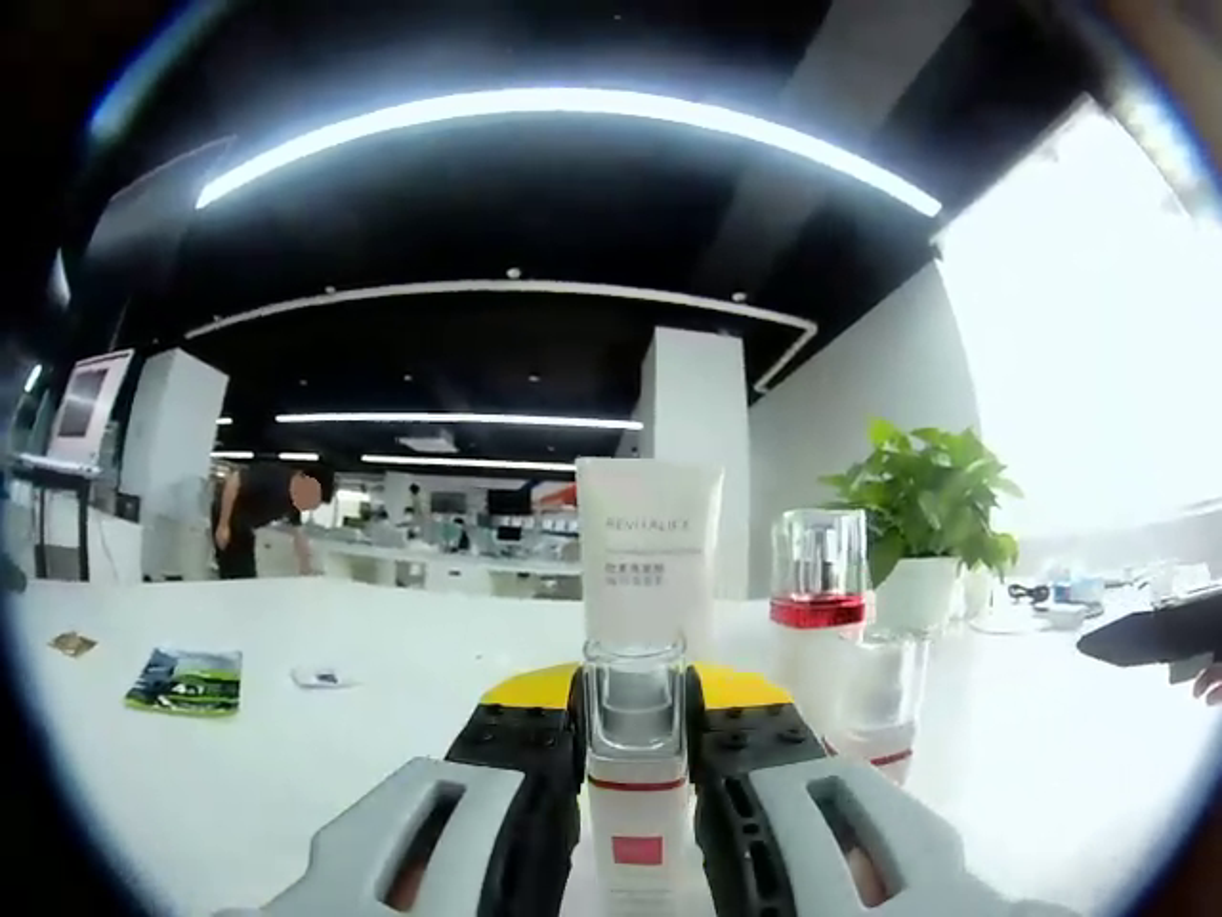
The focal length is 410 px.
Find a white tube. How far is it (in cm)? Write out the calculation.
Pixel: (652, 511)
Edge pixels: (582, 553), (710, 562)
Size in pixels = sqrt((710 - 582)^2 + (562 - 553)^2) = 128 px
Actual size: about 4.9 cm
Distance = focal length * actual size / size in pixels = 410 * 4.9 / 128 = 15.7 cm
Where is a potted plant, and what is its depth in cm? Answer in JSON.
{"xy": [927, 488], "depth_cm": 48.1}
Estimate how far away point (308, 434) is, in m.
4.445
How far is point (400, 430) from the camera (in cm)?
481.8
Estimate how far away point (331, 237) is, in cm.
185.7
